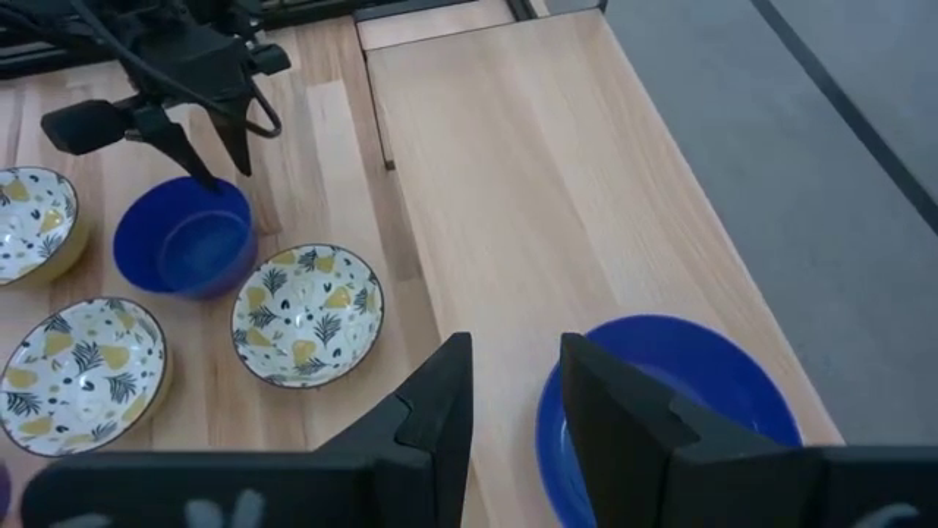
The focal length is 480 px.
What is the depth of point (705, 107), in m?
1.689
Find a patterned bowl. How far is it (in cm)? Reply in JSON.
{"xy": [308, 317], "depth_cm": 42.3}
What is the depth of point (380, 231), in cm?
47.2
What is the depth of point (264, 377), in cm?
35.5
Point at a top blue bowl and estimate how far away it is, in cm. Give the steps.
Pixel: (183, 236)
Opposite edges: (115, 231), (256, 243)
Apparent size = sqrt((256 - 115)**2 + (243 - 231)**2) = 142 px
Real size ~ 12.4 cm
Depth = focal length * real size / apparent size = 480 * 12.4 / 142 = 41.9 cm
